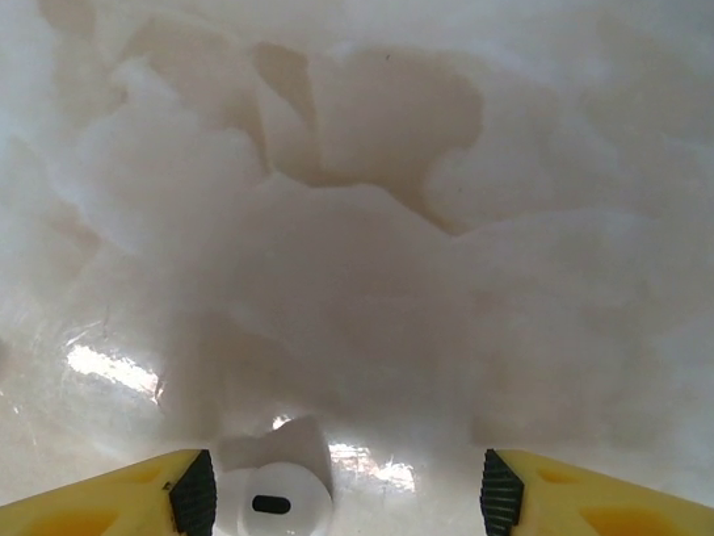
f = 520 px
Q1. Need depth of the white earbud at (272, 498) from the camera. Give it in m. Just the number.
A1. 0.093

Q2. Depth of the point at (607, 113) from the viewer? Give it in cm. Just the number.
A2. 8.8

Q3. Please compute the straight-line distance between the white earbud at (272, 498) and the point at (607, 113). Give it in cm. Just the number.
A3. 9.0

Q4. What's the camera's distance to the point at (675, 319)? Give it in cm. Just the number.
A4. 9.7

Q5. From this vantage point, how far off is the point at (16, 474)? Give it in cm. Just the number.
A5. 10.2

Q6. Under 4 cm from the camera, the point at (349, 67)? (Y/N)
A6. N

